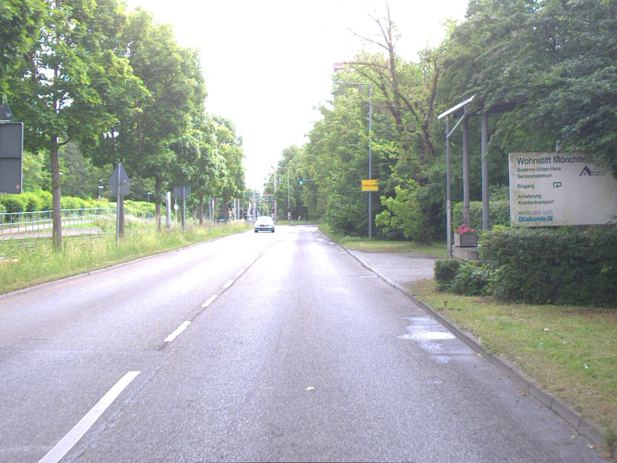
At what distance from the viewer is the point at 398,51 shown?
54.6 m

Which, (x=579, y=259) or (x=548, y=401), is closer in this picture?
(x=548, y=401)

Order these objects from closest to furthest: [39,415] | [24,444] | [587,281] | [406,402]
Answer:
[24,444]
[39,415]
[406,402]
[587,281]

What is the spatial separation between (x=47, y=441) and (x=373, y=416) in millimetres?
2544

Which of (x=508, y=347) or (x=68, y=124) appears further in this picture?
(x=68, y=124)

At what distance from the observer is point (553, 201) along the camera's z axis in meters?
22.4

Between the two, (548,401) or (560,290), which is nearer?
(548,401)

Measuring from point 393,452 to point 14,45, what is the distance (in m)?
19.2

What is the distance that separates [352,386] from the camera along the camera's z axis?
12122mm

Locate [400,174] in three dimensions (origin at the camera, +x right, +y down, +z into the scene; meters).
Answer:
(4.67, -2.90, 67.13)

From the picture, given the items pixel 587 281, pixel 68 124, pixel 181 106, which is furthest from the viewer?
pixel 181 106

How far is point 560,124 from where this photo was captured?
66.2 ft

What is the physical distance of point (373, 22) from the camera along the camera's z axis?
2157 inches

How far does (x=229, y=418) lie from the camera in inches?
400

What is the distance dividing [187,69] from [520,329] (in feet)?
111

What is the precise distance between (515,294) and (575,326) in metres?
3.96

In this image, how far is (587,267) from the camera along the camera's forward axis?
20361 millimetres

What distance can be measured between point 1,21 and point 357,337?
36.8 feet

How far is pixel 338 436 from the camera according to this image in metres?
9.26

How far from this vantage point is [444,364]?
44.9ft

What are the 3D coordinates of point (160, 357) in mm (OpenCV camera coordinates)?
(-1610, 1360, 14363)

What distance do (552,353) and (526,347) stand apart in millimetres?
568

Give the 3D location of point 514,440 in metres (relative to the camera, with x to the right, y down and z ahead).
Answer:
(1.43, 1.44, 9.18)
